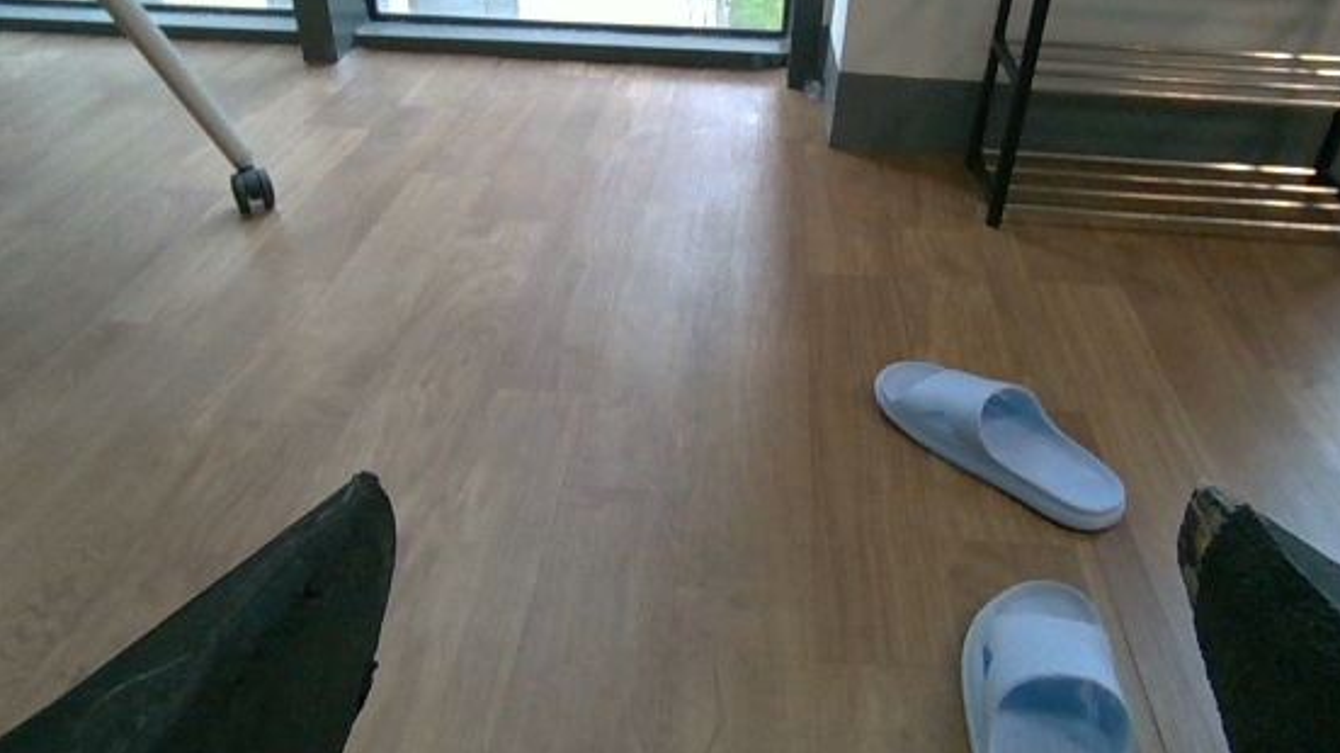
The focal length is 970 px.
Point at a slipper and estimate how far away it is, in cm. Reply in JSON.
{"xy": [979, 423], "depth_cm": 79.7}
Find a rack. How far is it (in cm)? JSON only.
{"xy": [1265, 195], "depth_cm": 128.0}
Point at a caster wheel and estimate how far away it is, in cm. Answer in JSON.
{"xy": [251, 183], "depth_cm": 119.4}
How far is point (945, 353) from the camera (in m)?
0.972
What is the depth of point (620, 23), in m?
1.872
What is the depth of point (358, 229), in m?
1.189
